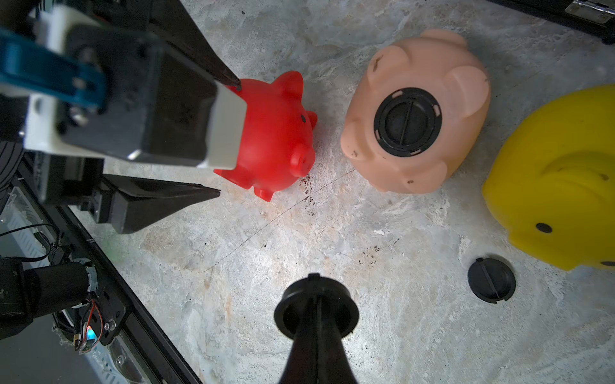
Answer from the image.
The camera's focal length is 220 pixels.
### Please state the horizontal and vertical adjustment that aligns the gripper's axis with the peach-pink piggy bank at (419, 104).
Right by 7.2 cm, up by 7.0 cm.

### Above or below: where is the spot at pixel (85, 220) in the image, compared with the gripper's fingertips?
Above.

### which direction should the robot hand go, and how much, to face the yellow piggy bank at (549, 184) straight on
Right by 14.1 cm, up by 3.2 cm.

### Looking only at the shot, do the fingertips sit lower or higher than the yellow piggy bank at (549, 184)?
Lower.

